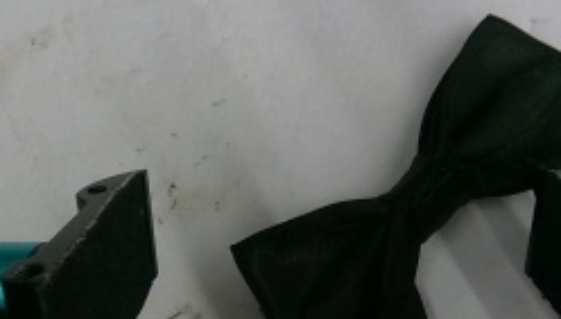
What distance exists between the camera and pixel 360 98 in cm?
13.7

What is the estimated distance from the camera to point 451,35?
13.7cm

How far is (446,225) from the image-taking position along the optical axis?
126 mm

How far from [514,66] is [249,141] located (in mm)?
71

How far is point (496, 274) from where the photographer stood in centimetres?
12.2

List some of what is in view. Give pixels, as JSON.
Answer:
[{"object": "loose bow tie", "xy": [421, 236]}]

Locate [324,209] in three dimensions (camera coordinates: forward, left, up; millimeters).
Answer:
(116, -10, -12)

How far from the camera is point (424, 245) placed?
0.413 feet

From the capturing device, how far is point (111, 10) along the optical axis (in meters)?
0.154

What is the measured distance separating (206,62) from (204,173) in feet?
0.109

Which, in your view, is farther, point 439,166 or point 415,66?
point 415,66

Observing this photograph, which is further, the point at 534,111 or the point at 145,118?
the point at 145,118

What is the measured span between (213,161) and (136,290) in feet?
0.175

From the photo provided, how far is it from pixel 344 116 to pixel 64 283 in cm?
9.0

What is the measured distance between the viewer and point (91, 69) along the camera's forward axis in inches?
5.90

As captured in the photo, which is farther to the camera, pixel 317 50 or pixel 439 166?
pixel 317 50

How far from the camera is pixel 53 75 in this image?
5.94 inches

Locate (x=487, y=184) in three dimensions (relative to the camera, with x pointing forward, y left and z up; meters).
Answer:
(0.116, -0.049, -0.006)
